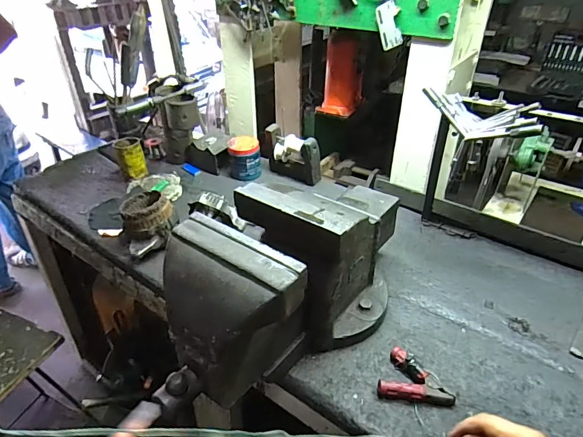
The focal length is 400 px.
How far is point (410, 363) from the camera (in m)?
0.653
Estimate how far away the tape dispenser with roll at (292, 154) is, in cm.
116.7
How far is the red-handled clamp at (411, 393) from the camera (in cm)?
62.5
